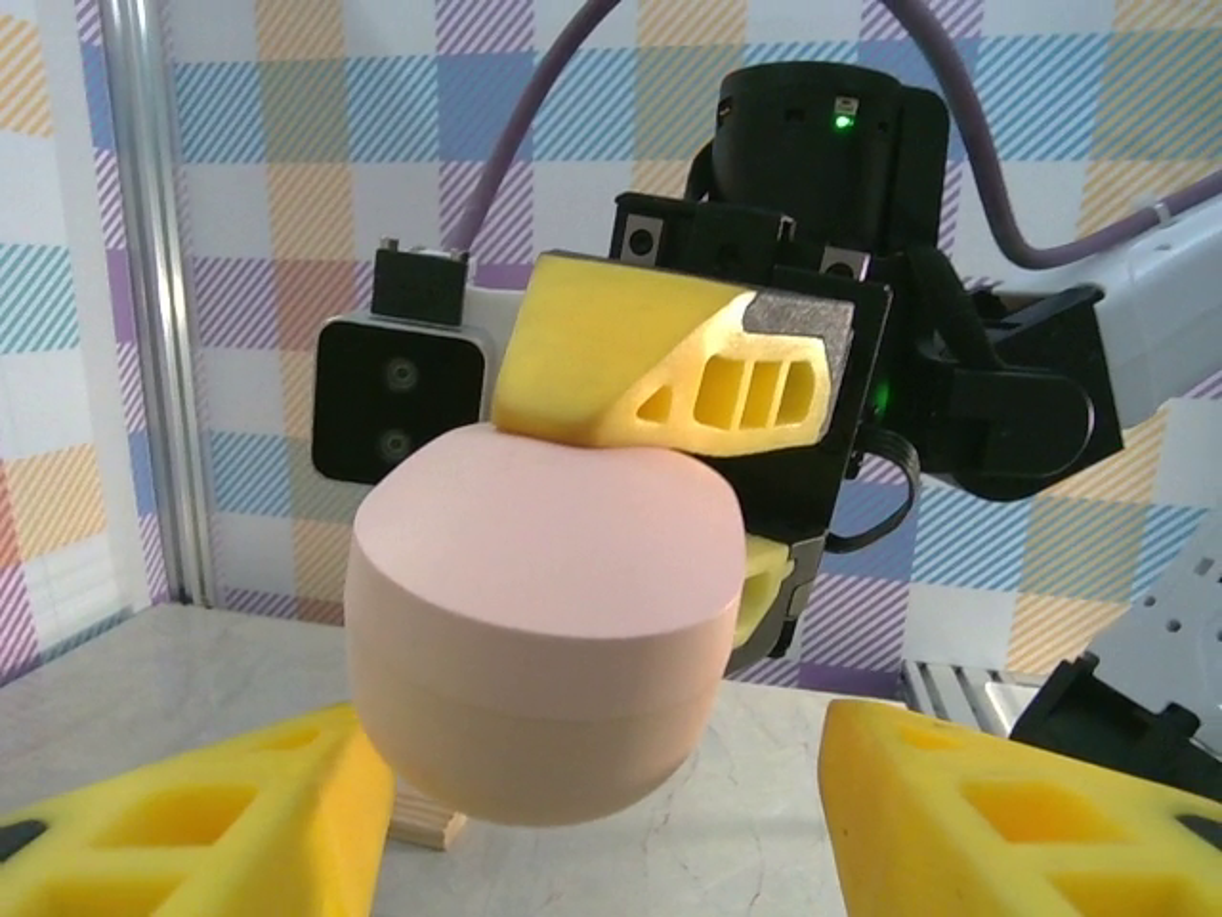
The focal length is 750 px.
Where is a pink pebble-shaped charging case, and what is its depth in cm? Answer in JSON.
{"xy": [541, 597], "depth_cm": 6.5}
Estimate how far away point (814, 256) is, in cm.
16.5
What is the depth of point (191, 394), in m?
0.76
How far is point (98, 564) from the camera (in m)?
0.71
